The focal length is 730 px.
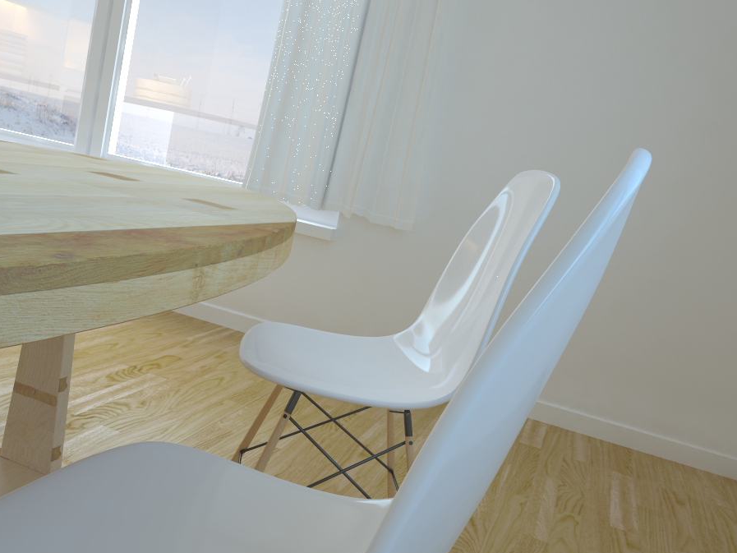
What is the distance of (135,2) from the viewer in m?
3.37

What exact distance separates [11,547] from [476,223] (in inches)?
43.4

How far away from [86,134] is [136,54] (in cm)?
46

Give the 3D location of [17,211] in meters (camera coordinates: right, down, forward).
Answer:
(-0.38, -0.07, 0.78)

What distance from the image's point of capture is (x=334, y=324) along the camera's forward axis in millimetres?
3105

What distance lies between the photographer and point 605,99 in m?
2.69

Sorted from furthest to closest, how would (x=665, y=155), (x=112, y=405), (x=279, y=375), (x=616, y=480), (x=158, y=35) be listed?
(x=158, y=35), (x=665, y=155), (x=616, y=480), (x=112, y=405), (x=279, y=375)

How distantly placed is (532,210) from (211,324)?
2197mm

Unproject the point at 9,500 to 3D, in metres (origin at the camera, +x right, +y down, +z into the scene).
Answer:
(-0.34, 0.21, 0.70)

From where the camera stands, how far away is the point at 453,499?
17.6 inches

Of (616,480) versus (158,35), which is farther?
(158,35)

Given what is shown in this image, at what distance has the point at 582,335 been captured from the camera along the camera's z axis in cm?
280

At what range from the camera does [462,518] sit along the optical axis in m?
0.50

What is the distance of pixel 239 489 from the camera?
32.7 inches

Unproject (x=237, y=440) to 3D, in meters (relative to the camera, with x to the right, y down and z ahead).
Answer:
(-0.37, 0.47, 2.10)

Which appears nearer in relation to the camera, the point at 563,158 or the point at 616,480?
the point at 616,480

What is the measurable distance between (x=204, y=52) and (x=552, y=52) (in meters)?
1.57

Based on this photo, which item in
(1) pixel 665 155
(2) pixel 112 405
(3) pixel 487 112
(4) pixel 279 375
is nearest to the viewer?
(4) pixel 279 375

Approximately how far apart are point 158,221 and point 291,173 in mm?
2077

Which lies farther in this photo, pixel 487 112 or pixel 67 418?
pixel 487 112

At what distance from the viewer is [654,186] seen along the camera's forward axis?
267cm

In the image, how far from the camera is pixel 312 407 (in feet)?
8.15

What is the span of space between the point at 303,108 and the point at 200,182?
4.41 ft
